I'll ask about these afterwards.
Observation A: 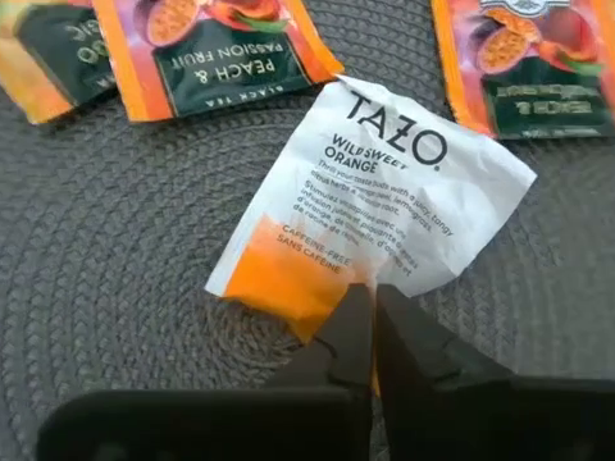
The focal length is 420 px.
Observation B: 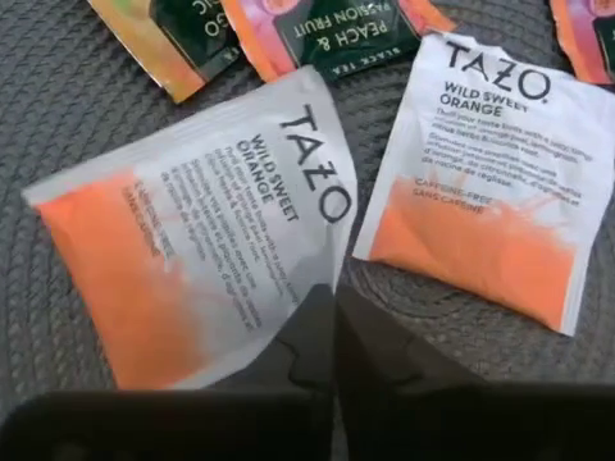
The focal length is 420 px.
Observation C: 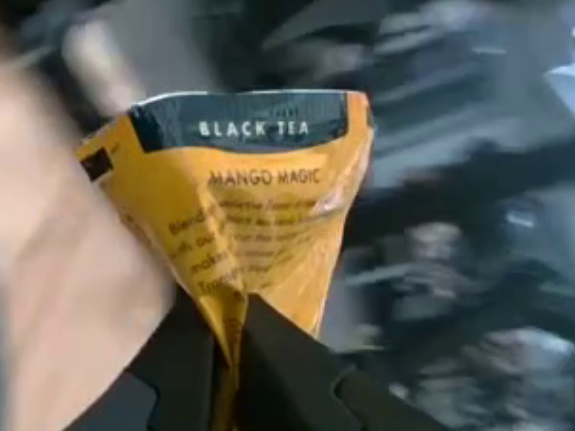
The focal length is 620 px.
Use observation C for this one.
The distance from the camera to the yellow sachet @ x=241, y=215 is 10.3 centimeters.
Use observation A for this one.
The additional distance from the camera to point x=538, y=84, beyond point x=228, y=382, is 2.3 centimeters.
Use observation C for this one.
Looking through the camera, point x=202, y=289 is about 9.9 centimeters away.
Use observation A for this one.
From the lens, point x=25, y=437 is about 9.8 centimeters away.
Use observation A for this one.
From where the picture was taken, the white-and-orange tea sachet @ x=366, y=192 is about 11.0 centimeters away.
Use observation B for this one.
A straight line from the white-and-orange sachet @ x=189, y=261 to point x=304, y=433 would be 7.9 centimeters long.
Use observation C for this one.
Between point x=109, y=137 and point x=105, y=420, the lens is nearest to point x=105, y=420.
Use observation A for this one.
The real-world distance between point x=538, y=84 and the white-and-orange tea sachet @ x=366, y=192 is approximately 6.8 centimeters.
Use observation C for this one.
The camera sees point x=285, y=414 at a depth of 7.0 centimeters.
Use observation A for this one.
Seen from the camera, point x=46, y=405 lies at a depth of 10.0 centimeters.
